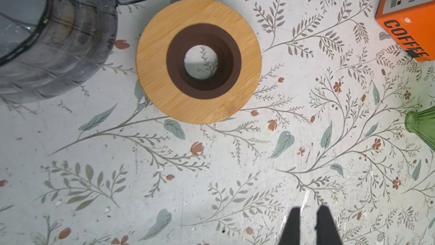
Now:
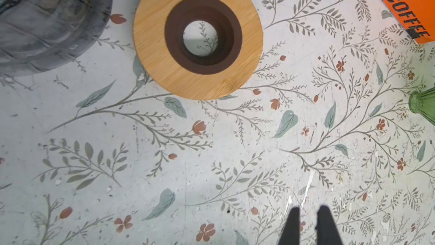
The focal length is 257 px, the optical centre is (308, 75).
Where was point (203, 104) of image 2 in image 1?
[201, 126]
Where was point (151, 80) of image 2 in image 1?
[151, 104]
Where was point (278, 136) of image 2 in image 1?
[274, 156]
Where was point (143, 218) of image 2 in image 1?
[140, 239]
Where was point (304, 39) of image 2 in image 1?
[302, 61]
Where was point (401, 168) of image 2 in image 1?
[396, 187]
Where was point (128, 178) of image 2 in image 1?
[126, 199]
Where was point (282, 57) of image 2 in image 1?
[280, 79]
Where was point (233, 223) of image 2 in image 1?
[228, 243]
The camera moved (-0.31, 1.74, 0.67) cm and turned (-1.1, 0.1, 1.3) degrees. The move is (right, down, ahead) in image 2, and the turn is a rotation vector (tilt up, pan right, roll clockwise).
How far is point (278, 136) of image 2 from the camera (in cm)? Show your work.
Match in image 1: (274, 156)
Lens distortion: small, but non-square pixels can throw off triangulation
Depth ≈ 27.9 cm
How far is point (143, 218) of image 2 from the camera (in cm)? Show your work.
Match in image 1: (140, 239)
Lens distortion: small, but non-square pixels can throw off triangulation
Depth ≈ 21.5 cm
